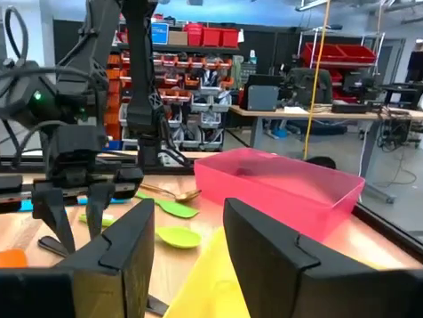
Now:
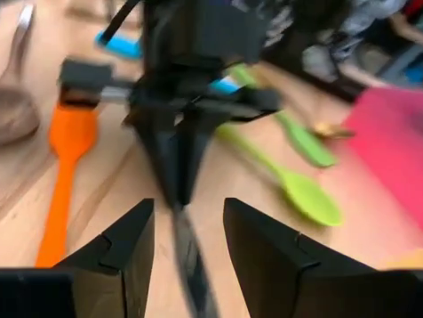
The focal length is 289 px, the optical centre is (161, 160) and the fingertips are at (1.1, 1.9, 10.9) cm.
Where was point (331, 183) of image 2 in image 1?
[196, 224]
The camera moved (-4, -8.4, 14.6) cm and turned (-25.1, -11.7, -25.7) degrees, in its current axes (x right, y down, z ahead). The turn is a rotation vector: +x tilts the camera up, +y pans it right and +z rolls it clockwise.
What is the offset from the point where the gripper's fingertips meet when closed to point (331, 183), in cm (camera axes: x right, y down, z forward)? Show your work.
In image 1: (196, 224)
Lens distortion: small
With the camera's turn undone = (196, 224) rotated by (25.1, 11.7, 25.7) degrees = (252, 122)
Shift in x = 252 - 331 = -79 px
Pixels from centre = 252 - 161 = 91 px
Depth = (focal length * move right - pixels from centre * move ahead) / shift = (289 * (-4) - 91 * 14.6) / (-79) = (-1156 - 1328.6) / (-79) = -2484.6 / (-79) = 31.5 cm
Right of the camera ≈ 18.7 cm
Down from the camera ≈ 2.5 cm
From the fingertips = (right, down, depth) - fingertips = (18.7, 2.5, 31.5) - (1.1, 1.9, 10.9) = (17.6, 0.6, 20.6) cm
Between the fingers? no
